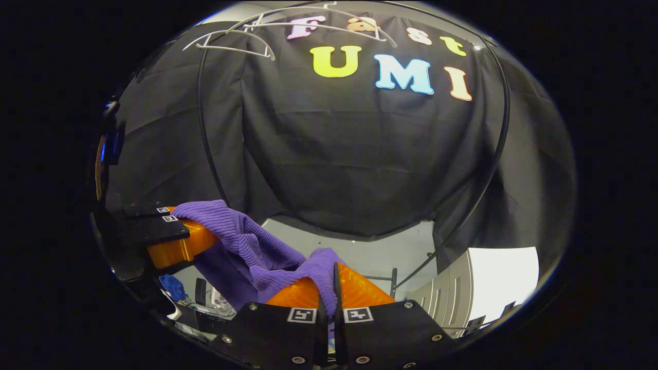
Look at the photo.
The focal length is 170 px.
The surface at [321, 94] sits 83.8 cm from the camera.
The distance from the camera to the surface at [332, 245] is 116.4 cm.
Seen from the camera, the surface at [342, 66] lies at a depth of 73.8 cm.
